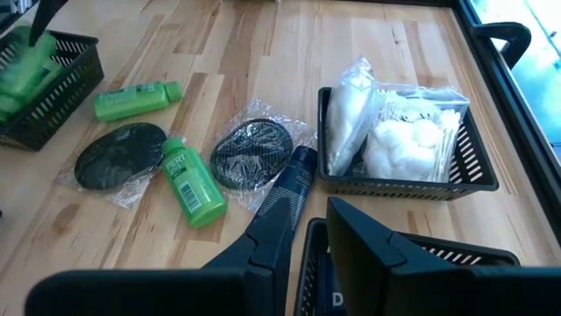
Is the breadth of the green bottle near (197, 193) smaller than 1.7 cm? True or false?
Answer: False.
